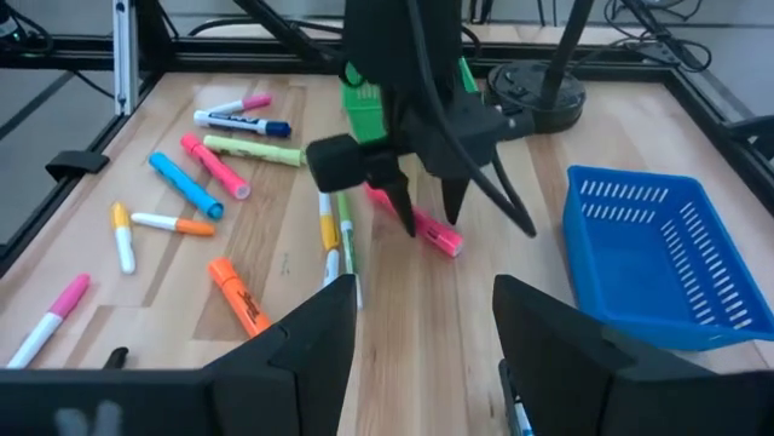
**Question:** Which horizontal direction in the frame leads the blue-capped marker at (171, 171) to the green marker at (347, 229)?
**Answer:** Right.

**Question:** For avoiding the all-orange marker at (254, 320), which lateral direction is correct for the gripper?
**Answer:** Right.

**Question:** If you start at the blue-capped marker at (171, 171) and move toward the all-orange marker at (254, 320) in the picture, do you go down or up?
**Answer:** Down.

**Question:** can you tell me if the all-orange marker at (254, 320) is down or up from the green marker at (347, 229) in the picture?
**Answer:** Down.

